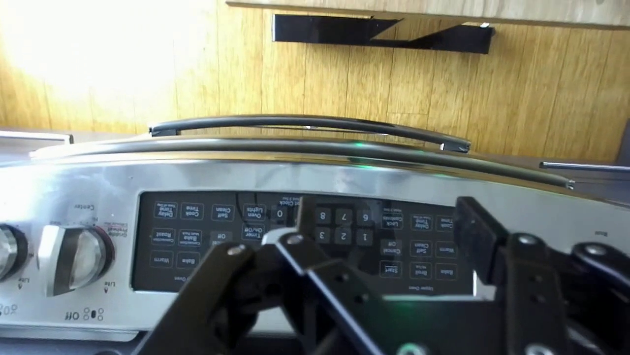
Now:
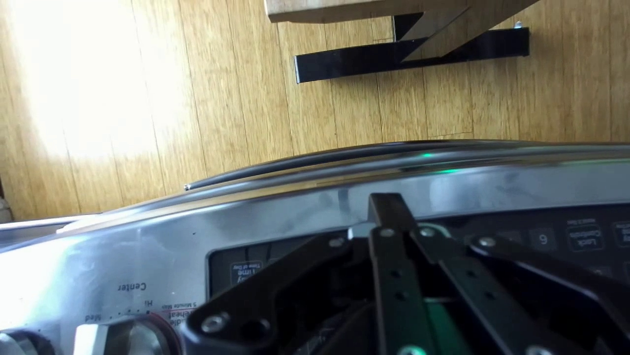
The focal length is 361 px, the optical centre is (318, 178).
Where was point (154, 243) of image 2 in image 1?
[103, 180]
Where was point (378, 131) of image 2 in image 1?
[342, 99]
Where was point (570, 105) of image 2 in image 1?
[517, 105]
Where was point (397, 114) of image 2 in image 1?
[363, 86]
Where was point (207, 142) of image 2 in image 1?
[181, 81]
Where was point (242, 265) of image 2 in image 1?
[163, 204]
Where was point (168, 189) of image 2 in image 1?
[138, 119]
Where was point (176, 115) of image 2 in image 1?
[153, 49]
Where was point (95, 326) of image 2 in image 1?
[57, 228]
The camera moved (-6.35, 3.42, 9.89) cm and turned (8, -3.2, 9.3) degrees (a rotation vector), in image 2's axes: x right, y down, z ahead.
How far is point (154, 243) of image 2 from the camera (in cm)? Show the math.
In image 1: (103, 180)
Lens distortion: small
Without the rotation = (103, 180) rotated by (-8, 3.2, -9.3) degrees = (133, 263)
Parallax in x = 133 - 154 = -21 px
Pixels from centre = 133 - 318 = -185 px
Depth = (focal length · move right - pixels from centre · move ahead) / parallax = (361 · (-6.35) - (-185) · 9.89) / (-21) = (-2292.35 - (-1829.65)) / (-21) = -462.7 / (-21) = 22.0 cm
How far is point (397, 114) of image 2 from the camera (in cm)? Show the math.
In image 1: (363, 86)
Lens distortion: small
Without the rotation = (363, 86) rotated by (-8, 3.2, -9.3) degrees = (371, 130)
Parallax in x = 371 - 397 = -26 px
Pixels from centre = 371 - 318 = 53 px
Depth = (focal length · move right - pixels from centre · move ahead) / parallax = (361 · (-6.35) - 53 · 9.89) / (-26) = (-2292.35 - 524.17) / (-26) = -2816.52 / (-26) = 108.3 cm
